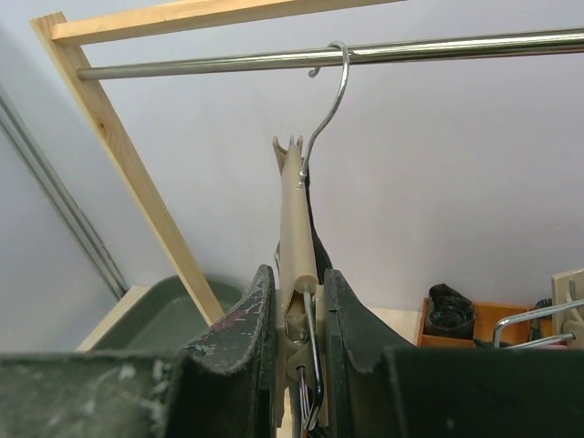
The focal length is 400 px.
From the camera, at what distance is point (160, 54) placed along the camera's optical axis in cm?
63.2

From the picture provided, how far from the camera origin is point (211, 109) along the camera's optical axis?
0.660 meters

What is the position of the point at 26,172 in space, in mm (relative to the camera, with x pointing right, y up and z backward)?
(-545, 97, -845)

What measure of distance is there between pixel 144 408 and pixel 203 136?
69.9 cm

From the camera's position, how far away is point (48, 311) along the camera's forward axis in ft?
2.946

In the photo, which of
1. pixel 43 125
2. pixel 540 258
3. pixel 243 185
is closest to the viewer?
pixel 540 258

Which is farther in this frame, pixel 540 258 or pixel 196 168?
pixel 196 168

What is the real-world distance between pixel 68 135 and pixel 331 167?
1.738 ft

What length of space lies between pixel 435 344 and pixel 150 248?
2.150ft

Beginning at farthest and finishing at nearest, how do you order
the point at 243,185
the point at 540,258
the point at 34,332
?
the point at 34,332 > the point at 243,185 > the point at 540,258

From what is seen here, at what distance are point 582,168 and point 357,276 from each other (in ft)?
1.355

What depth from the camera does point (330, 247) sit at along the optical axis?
0.747 m

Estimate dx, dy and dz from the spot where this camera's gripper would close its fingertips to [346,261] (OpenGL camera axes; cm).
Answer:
(9.9, -6.0, -60.5)

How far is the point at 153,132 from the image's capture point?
730 millimetres

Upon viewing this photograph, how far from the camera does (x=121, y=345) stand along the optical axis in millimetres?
842

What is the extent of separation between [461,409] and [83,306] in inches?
42.94

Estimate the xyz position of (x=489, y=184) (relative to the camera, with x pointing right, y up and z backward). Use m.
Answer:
(0.294, 0.051, -0.566)

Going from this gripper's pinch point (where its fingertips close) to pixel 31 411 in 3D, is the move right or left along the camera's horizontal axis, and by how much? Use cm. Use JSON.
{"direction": "left", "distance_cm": 2.7}

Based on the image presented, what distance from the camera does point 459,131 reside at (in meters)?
0.537

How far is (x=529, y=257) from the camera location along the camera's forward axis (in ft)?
1.998

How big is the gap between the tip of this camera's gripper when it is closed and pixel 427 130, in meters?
0.468

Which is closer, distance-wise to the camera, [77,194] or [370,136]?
[370,136]

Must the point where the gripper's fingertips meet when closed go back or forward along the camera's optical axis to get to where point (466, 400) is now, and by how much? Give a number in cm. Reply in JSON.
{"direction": "back", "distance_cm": 11.8}

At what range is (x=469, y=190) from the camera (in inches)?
22.90

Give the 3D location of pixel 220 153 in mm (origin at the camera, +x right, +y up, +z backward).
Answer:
(-125, 115, -709)

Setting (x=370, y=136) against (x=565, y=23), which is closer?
(x=565, y=23)

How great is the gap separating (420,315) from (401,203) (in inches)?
9.74
